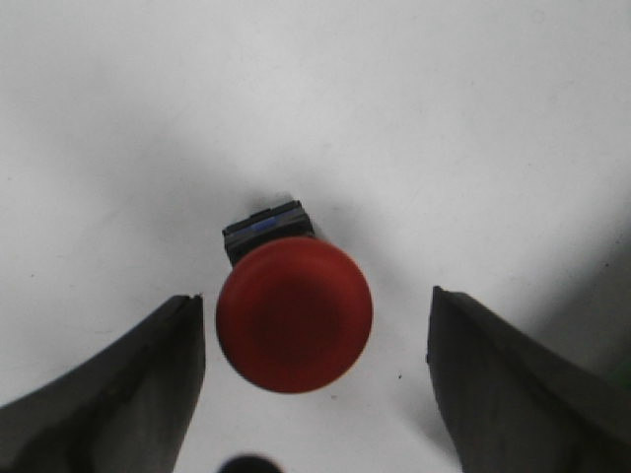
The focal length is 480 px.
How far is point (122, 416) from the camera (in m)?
0.07
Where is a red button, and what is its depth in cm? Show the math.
Location: (294, 320)
Endpoints: (252, 382), (336, 248)
Apparent size = √((336 - 252)² + (382 - 248)²) = 158 px
True size ≈ 3.8 cm
Distance = focal length · true size / apparent size = 480 · 3.8 / 158 = 11.5 cm
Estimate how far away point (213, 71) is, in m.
0.18
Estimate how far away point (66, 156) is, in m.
0.17
